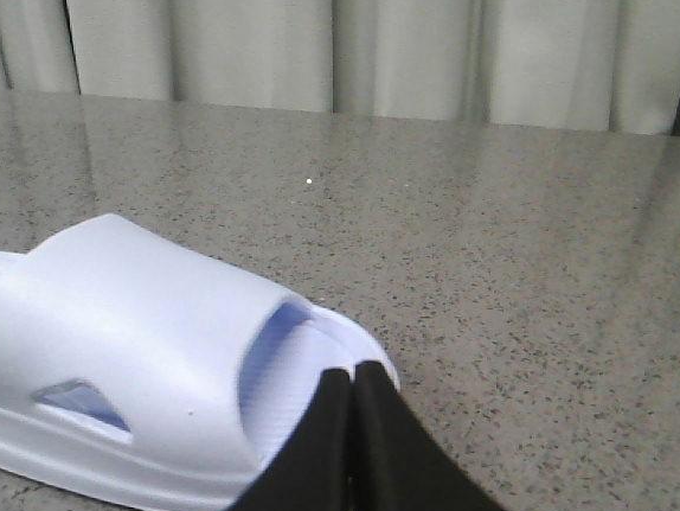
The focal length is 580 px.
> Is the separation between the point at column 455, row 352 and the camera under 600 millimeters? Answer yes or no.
yes
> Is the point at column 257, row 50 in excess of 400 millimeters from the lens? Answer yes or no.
yes
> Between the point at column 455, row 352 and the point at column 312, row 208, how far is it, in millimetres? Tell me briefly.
I get 167 millimeters.
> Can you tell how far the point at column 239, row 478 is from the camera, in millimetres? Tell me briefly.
165 millimeters, roughly.
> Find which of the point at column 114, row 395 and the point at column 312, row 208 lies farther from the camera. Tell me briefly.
The point at column 312, row 208.
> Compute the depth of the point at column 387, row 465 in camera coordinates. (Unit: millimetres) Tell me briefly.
Maybe 78 millimeters.
